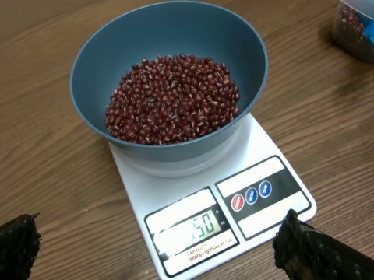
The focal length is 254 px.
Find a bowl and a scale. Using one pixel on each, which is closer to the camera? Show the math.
Bowl: at (169, 152), depth ≈ 18.6 cm
Scale: at (263, 148), depth ≈ 24.8 cm
Comparison: 18.6 < 24.8
Answer: bowl
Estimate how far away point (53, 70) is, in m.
0.386
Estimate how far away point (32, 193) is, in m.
0.283
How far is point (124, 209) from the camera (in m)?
0.259
